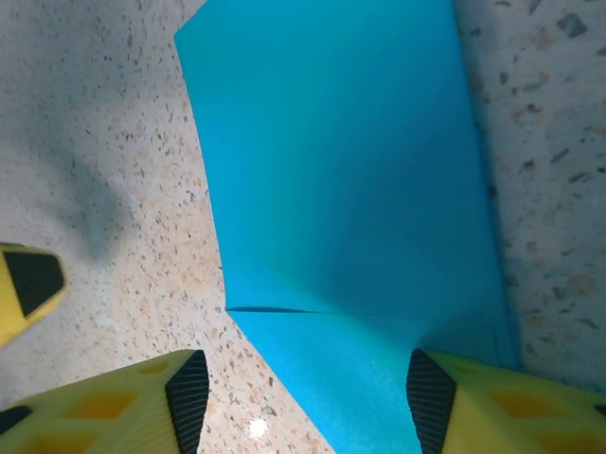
(1) Is distance camera to point x=231, y=419 smaller than 40 centimetres? Write 1 for yes and 0 for no.
Solution: 1
(2) Is it point x=252, y=38 or point x=443, y=379 that's closer to the camera?
Solution: Point x=443, y=379
(3) Point x=463, y=158 is how far from the camera in cm? No need to be exact. Say it as you would aloud.
Solution: Eight centimetres
(4) Who's farther from the camera here, point x=29, y=363 or point x=433, y=199?
Solution: Point x=29, y=363
(5) What depth would a depth sensor at the camera report for point x=445, y=402 in cm? No need to be exact. Say it as you would aloud.
Solution: Seven centimetres
(6) Point x=252, y=38 from point x=443, y=379, distance in cm? No need to be exact. Say it as you would aloud.
Solution: Eleven centimetres
